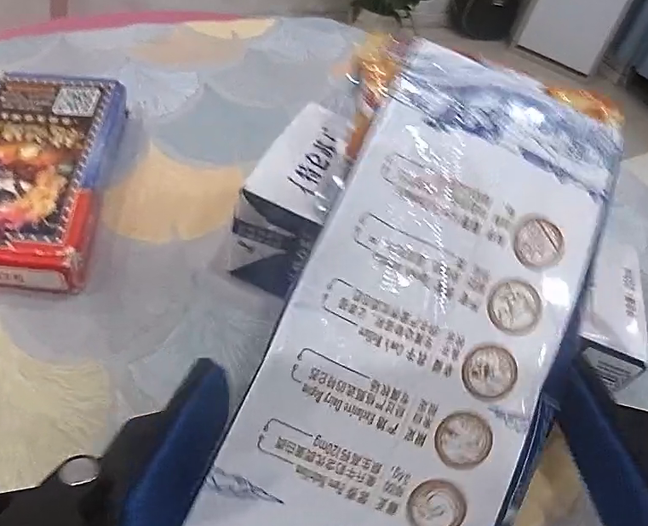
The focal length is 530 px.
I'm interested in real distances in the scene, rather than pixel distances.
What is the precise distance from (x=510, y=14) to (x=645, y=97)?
947 mm

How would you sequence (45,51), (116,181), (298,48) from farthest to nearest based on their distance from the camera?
(298,48), (45,51), (116,181)

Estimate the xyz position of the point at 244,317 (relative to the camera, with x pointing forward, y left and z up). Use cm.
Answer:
(15.7, 2.4, -1.6)

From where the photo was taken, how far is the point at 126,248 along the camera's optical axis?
16.1 cm

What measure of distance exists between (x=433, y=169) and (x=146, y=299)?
0.097 meters

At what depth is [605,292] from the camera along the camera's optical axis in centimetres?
14.1

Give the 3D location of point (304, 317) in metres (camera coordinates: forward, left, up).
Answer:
(0.092, 0.003, -0.009)

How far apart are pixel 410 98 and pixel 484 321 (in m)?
0.048

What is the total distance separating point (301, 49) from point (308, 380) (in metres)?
0.218

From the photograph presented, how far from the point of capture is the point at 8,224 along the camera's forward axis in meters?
0.134

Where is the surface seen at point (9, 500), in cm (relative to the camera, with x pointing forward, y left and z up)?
(7.0, 5.4, -4.0)

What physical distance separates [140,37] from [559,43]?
8.576 feet

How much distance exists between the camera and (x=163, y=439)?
0.083 meters

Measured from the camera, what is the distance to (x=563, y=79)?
2.289 metres

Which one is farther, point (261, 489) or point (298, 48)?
point (298, 48)

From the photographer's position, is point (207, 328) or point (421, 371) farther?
point (207, 328)

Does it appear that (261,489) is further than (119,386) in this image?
No

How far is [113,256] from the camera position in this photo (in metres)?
0.158

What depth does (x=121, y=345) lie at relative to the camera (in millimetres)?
140

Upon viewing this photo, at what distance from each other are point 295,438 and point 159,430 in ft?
0.077

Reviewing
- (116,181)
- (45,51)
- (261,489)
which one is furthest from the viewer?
(45,51)

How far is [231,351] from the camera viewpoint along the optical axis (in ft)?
0.486

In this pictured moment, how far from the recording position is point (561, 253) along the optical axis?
0.096 metres
